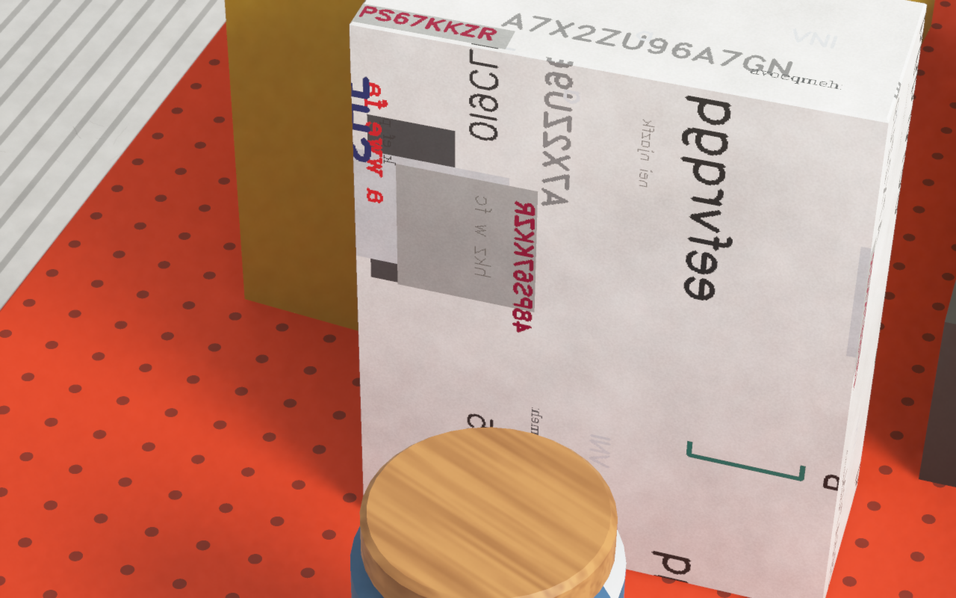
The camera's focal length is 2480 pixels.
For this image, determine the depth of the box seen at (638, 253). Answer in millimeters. 780 millimetres
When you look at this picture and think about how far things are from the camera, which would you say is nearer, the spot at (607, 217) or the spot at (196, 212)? The spot at (607, 217)
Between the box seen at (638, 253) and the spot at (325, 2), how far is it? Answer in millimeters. 168 millimetres
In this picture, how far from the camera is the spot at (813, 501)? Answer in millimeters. 822 millimetres
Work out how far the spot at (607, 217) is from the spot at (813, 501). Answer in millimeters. 125 millimetres
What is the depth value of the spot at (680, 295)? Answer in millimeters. 785 millimetres
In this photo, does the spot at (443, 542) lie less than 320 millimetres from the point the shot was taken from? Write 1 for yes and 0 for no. 0
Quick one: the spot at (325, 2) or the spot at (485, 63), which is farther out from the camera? The spot at (325, 2)
